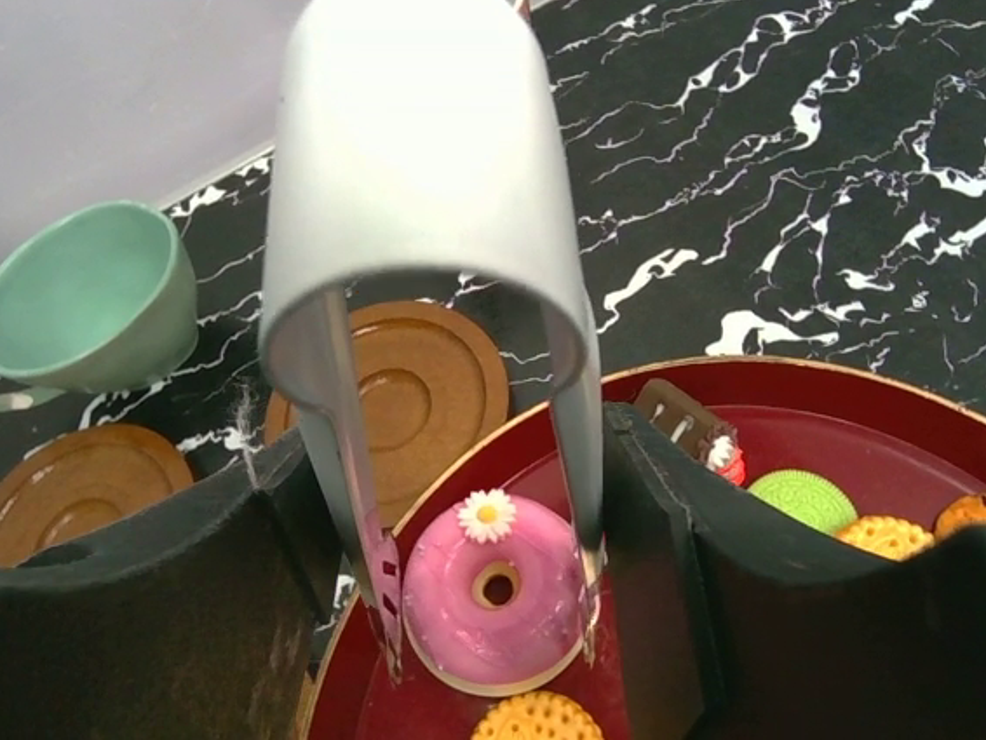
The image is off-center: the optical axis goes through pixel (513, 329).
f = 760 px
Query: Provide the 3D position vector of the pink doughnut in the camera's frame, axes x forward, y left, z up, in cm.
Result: (25.5, 0.7, -10.0)
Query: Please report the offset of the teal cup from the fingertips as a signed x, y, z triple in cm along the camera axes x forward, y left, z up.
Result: (20.6, 20.8, 2.5)
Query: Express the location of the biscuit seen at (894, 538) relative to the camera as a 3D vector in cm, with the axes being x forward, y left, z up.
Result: (25.8, -13.1, -7.2)
